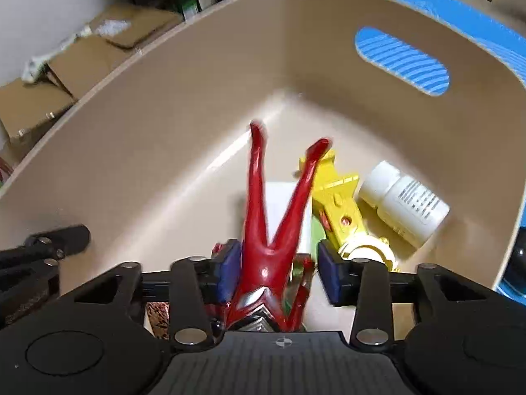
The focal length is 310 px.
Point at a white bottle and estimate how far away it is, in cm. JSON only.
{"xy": [408, 207], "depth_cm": 19.5}
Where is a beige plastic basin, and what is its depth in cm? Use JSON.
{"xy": [144, 162], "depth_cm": 19.9}
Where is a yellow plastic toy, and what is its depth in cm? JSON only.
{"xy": [332, 194], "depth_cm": 21.6}
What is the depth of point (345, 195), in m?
0.22
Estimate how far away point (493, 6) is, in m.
1.25
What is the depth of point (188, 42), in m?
0.17
